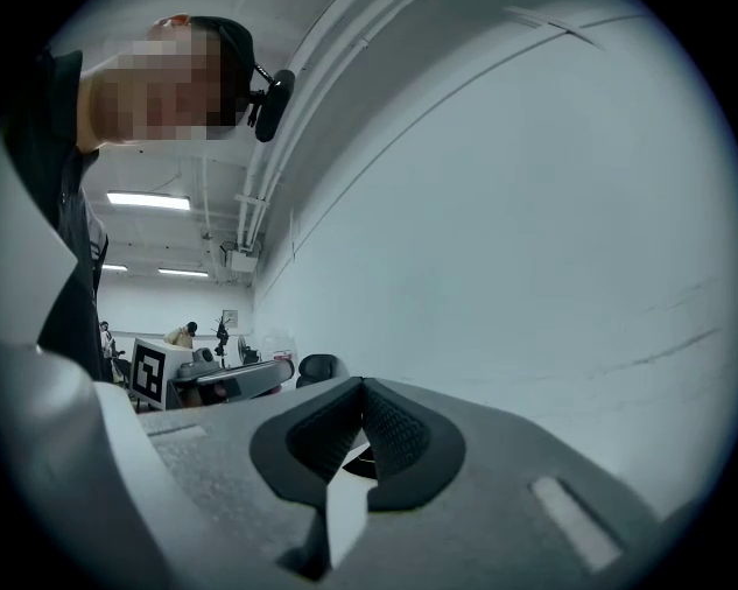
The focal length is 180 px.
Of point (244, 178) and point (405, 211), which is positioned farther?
point (244, 178)

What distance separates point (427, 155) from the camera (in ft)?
1.900

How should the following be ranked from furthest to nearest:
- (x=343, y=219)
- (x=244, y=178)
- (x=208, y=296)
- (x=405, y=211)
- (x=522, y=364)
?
(x=208, y=296), (x=244, y=178), (x=343, y=219), (x=405, y=211), (x=522, y=364)

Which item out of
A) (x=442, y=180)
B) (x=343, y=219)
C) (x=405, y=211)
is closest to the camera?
(x=442, y=180)

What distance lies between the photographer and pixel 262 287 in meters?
3.220

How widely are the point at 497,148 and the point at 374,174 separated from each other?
59.6 cm

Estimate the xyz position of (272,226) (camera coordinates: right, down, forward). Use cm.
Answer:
(-161.5, -113.8, 260.2)

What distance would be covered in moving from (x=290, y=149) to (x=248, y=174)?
468 mm

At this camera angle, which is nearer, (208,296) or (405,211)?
(405,211)

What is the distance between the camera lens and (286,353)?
154.3 cm

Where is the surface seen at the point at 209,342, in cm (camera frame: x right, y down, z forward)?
(-449.7, 136.5, 385.2)

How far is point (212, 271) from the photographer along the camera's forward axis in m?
3.639

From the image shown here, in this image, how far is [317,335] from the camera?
1236mm

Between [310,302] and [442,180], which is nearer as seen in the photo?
[442,180]

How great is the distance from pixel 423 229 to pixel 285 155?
132.5 centimetres

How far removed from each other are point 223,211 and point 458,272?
10.559 ft

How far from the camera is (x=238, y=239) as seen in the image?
7.240 ft

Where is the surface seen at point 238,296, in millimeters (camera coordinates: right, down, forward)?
(-3962, 70, 4612)

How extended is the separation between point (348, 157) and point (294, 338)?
1626mm

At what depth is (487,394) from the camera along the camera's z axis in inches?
16.56

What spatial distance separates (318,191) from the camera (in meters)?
1.340

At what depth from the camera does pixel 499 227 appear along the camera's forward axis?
415mm

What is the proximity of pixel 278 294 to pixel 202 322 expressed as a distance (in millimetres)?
3967
